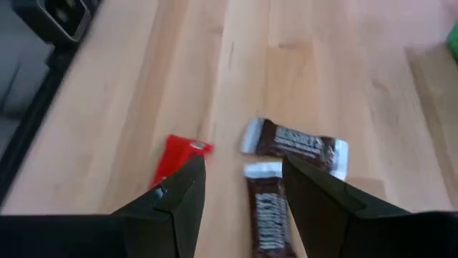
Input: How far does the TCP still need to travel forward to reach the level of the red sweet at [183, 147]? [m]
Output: 0.060 meters ahead.
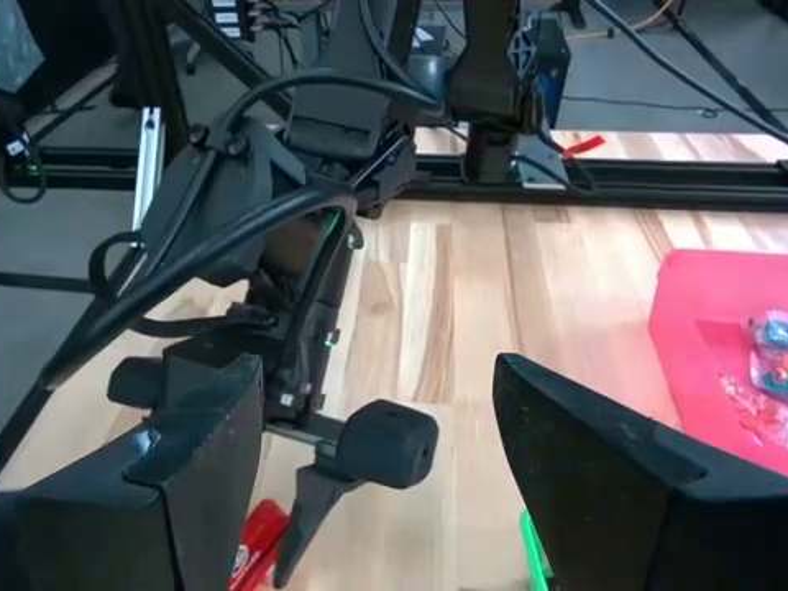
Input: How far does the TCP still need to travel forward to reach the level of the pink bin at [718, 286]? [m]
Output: 0.309 meters ahead.
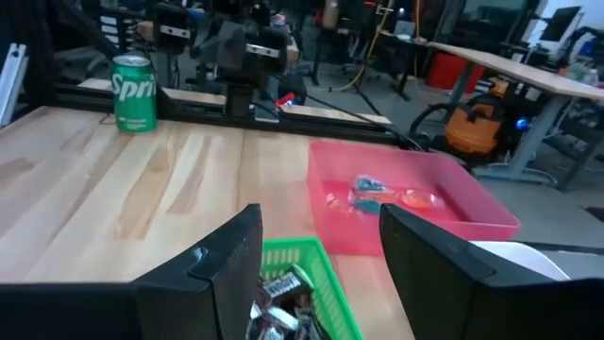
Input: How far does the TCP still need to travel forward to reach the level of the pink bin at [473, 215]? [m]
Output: 0.312 meters ahead.
